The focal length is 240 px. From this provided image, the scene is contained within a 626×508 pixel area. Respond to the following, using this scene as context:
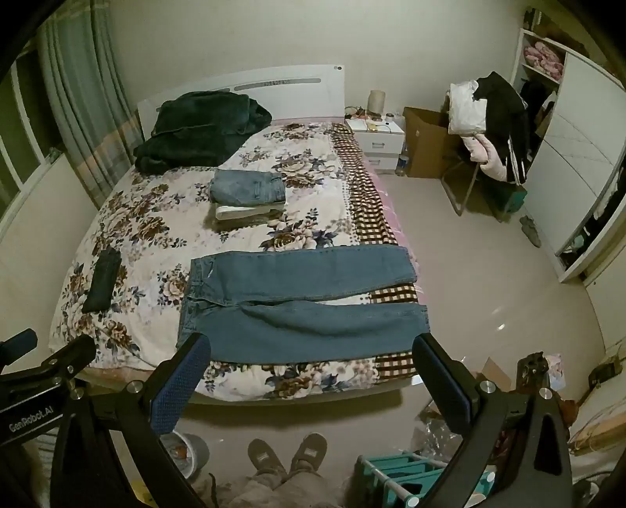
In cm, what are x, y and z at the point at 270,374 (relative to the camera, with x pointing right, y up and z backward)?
(-13.4, -38.1, -79.1)

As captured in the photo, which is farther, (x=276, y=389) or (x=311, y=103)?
(x=311, y=103)

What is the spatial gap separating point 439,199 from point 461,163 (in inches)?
17.40

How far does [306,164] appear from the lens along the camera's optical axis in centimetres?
140.7

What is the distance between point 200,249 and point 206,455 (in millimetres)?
1102

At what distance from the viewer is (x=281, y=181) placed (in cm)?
112.7

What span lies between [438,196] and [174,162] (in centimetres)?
226.2

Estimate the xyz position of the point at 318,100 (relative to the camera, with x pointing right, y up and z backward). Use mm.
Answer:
(77, 1443, -1820)

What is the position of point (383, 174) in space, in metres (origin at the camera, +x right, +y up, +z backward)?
(0.720, 0.879, -2.227)

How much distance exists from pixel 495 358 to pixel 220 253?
68.63 inches

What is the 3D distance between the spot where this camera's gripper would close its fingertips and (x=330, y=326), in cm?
72.9

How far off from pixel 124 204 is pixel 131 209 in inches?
5.71

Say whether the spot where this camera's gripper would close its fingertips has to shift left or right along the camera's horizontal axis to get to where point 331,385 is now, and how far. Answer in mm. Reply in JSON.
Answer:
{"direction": "right", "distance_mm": 74}

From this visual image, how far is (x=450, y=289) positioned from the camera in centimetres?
151.8

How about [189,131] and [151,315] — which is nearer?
[151,315]

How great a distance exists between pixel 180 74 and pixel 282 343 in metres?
2.34

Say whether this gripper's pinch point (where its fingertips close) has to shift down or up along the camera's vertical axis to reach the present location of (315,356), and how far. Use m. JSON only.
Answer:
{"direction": "down", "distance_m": 0.279}

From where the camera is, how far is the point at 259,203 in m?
1.05

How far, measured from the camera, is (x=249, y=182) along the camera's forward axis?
1.08 metres

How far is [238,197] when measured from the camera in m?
1.02

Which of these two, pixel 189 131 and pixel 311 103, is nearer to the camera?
pixel 189 131

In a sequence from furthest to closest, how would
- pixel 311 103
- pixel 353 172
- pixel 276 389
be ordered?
pixel 311 103
pixel 353 172
pixel 276 389

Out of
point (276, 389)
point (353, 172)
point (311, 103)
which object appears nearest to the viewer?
point (276, 389)

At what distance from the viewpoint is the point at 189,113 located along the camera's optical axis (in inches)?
56.25

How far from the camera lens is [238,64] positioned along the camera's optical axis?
59.70 inches

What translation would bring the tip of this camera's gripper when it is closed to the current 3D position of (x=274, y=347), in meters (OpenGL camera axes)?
(-0.123, -0.251, -0.684)

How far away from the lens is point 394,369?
30.83 inches
